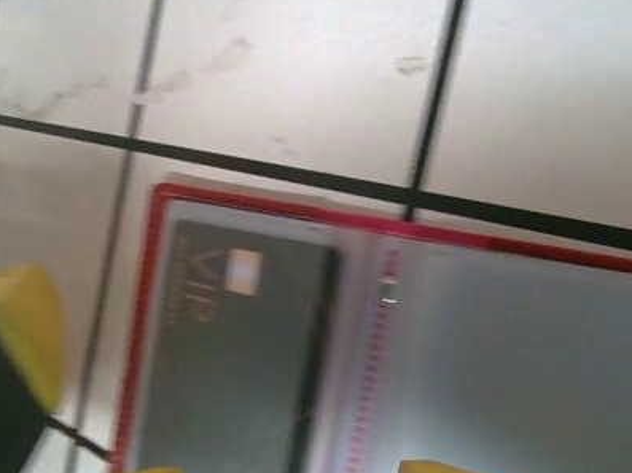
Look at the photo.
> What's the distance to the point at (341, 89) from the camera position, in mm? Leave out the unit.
160
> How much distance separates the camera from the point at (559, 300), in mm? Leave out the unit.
125
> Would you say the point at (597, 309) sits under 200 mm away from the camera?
Yes.
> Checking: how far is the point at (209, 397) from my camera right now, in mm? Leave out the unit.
162
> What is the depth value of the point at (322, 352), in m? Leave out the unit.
0.146
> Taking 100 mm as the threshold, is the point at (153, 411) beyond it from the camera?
Yes.
